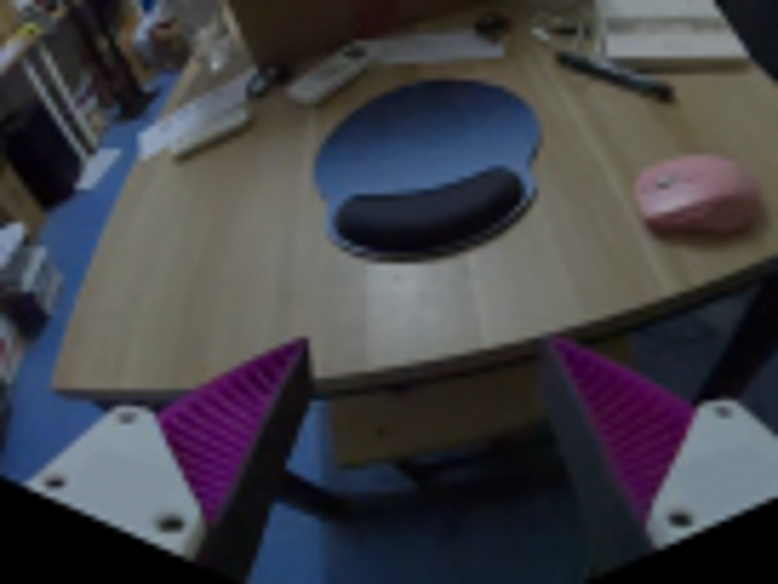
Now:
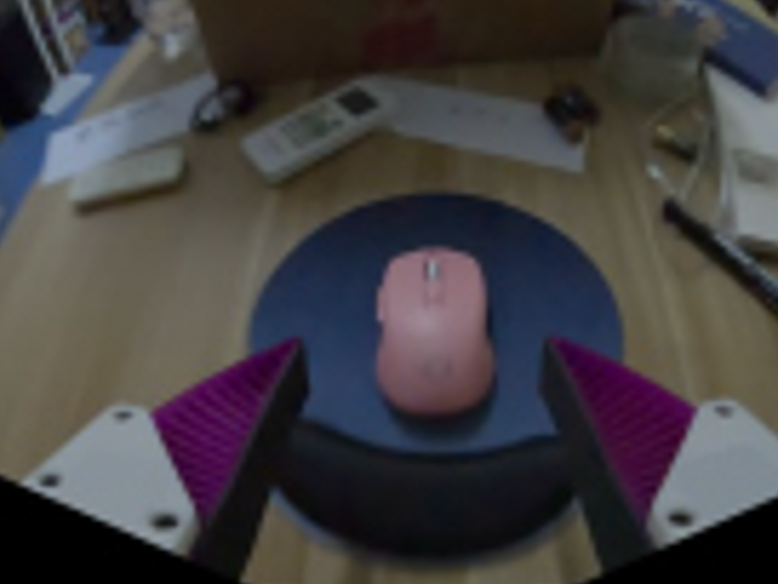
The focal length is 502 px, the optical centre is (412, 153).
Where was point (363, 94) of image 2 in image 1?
[358, 49]
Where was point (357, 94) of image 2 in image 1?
[354, 50]
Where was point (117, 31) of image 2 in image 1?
[131, 108]
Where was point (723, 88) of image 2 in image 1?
out of view
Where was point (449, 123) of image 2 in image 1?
[416, 53]
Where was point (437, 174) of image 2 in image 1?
[413, 78]
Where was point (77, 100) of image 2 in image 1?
[110, 169]
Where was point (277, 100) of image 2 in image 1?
[302, 70]
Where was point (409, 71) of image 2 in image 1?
[386, 34]
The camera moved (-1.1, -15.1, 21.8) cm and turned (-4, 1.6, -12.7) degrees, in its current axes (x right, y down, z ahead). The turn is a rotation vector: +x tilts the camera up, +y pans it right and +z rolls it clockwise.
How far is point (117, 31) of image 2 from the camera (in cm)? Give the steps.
In image 1: (131, 108)
Lens distortion: too large to triangulate
Depth ~ 231.0 cm
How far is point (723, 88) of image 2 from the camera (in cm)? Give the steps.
In image 1: out of view, so can't triangulate
Depth ~ 43.2 cm
